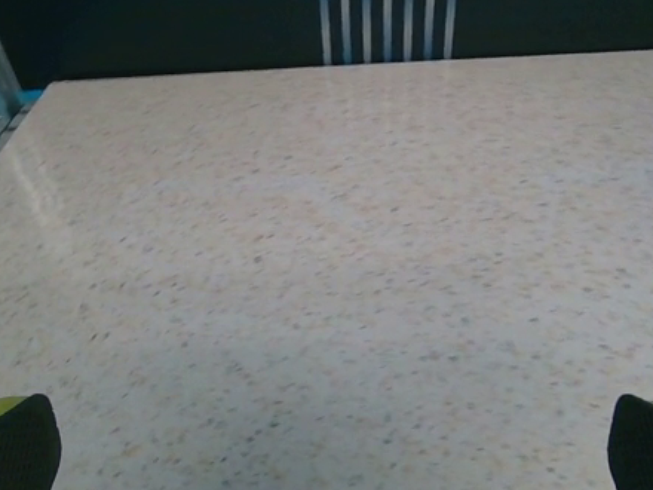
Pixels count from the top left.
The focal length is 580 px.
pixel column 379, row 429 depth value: 26.9 centimeters
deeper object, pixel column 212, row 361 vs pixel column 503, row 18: pixel column 503, row 18
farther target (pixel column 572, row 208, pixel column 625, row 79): pixel column 625, row 79
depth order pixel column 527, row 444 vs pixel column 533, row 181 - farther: pixel column 533, row 181
